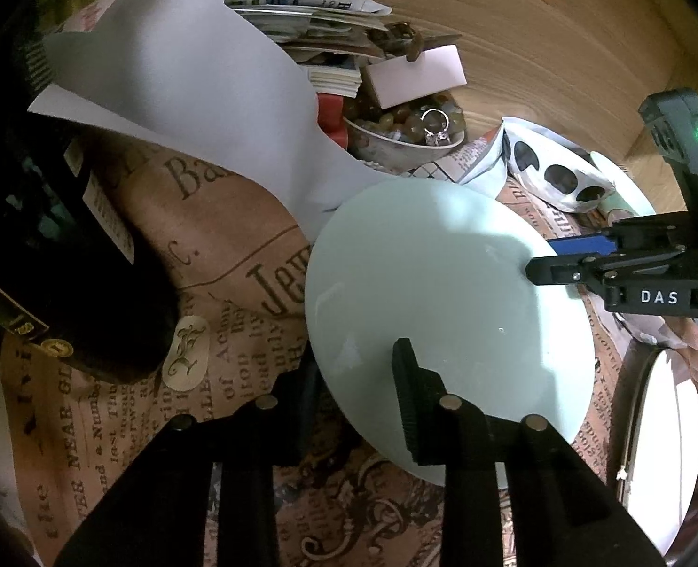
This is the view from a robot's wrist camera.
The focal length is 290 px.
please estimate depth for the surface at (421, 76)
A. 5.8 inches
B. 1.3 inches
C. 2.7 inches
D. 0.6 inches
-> A
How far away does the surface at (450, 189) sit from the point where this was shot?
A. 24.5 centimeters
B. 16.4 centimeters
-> B
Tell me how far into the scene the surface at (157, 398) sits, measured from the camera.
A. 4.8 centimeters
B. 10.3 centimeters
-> B
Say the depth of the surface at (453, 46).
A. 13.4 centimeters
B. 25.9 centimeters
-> A
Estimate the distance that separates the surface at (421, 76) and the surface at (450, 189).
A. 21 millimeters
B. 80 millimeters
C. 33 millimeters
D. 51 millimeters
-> B
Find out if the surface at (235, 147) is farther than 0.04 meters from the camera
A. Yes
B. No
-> A
